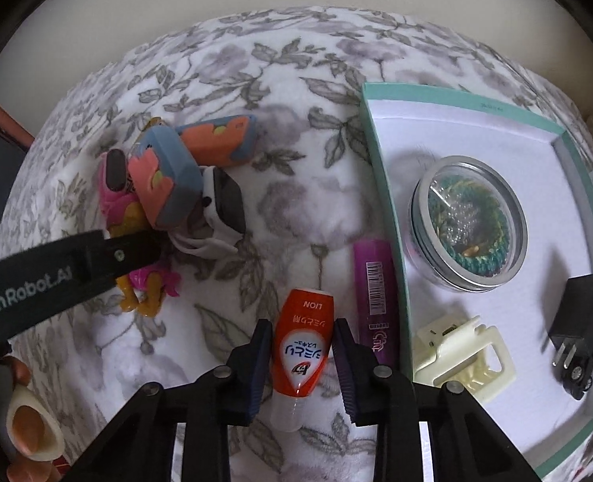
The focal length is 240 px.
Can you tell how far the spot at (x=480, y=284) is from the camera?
84 millimeters
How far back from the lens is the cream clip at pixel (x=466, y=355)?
83 millimeters
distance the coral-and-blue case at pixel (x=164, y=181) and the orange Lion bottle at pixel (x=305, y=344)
104 millimeters
